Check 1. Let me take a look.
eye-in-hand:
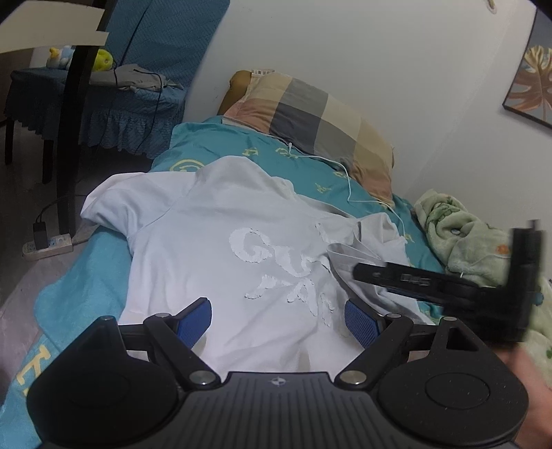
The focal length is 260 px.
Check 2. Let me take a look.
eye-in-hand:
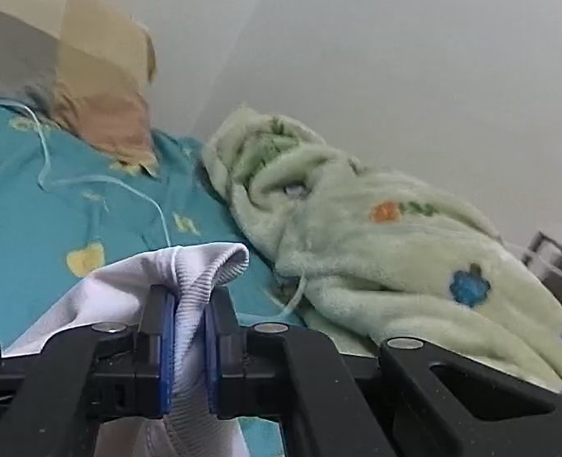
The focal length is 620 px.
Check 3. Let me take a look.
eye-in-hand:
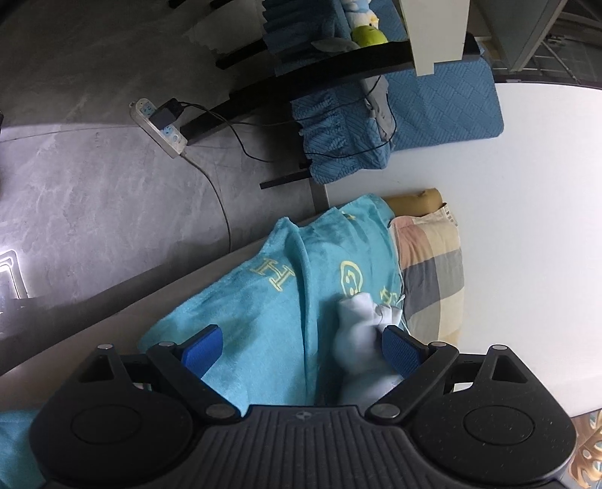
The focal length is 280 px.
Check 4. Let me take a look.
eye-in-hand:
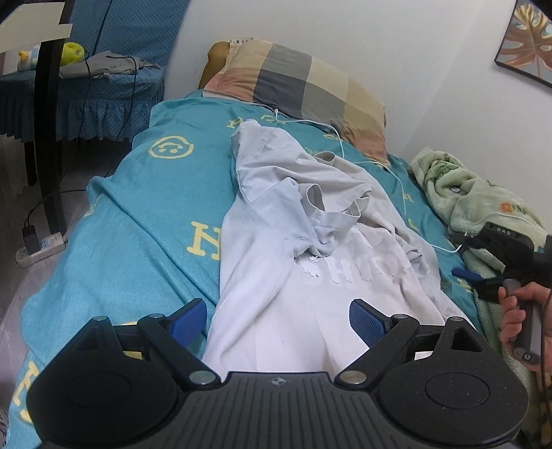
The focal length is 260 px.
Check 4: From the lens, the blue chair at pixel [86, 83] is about 49.5 centimetres away.
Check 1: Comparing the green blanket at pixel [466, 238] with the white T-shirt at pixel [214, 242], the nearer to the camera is the white T-shirt.
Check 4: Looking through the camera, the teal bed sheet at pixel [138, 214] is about 23.9 centimetres away.
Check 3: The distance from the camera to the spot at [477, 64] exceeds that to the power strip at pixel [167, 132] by 17.9 centimetres.
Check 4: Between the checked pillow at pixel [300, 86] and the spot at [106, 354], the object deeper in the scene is the checked pillow at pixel [300, 86].
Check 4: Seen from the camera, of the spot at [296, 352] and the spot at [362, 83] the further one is the spot at [362, 83].
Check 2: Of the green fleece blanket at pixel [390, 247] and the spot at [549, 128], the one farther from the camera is the spot at [549, 128].
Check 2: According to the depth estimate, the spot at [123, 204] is 88.8 centimetres from the camera.
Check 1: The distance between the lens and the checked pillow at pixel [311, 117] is 87.4 centimetres.
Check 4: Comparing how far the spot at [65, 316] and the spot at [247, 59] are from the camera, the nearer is the spot at [65, 316].
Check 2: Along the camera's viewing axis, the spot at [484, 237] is 77.8 centimetres out.
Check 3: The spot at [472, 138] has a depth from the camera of 92.0 centimetres.
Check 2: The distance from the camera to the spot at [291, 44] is 149.6 centimetres.
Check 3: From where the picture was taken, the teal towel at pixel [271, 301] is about 27.0 centimetres away.
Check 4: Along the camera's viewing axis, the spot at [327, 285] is 26.7 centimetres out.
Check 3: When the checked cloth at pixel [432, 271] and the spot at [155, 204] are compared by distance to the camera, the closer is the spot at [155, 204].
